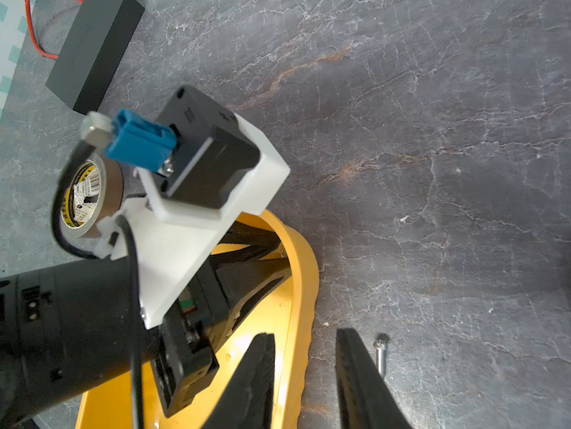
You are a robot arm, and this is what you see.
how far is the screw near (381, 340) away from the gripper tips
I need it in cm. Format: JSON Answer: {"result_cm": 11.6}
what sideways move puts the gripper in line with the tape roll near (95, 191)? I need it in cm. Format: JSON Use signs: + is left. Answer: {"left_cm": 26.2}
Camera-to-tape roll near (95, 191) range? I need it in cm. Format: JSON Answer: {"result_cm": 33.4}
